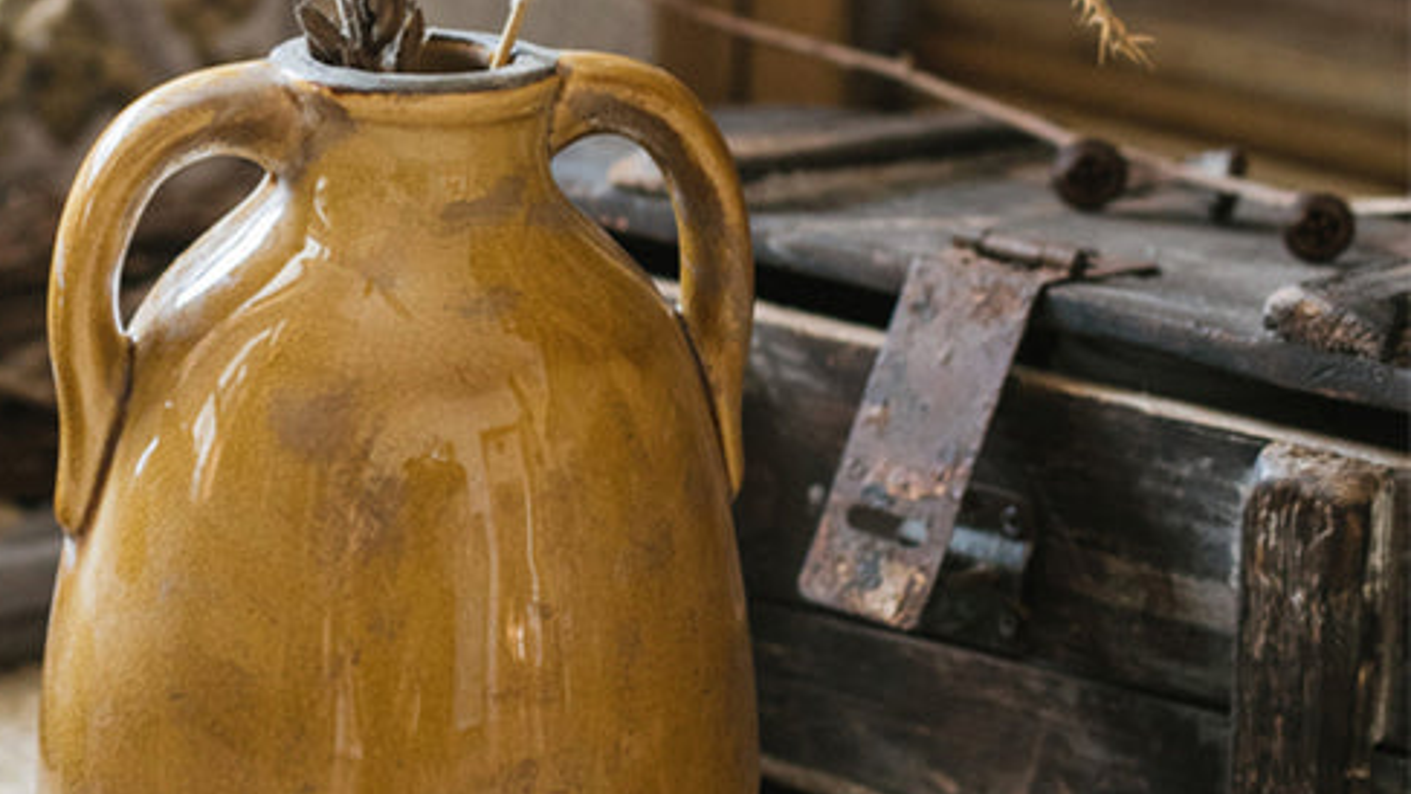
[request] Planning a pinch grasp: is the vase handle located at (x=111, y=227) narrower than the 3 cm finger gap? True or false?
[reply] True.
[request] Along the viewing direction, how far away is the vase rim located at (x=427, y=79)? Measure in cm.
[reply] Approximately 95.7 cm.
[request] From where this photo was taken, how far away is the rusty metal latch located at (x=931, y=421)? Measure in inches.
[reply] Approximately 42.6 in.
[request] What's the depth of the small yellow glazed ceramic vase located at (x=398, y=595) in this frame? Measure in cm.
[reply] Approximately 94.2 cm.
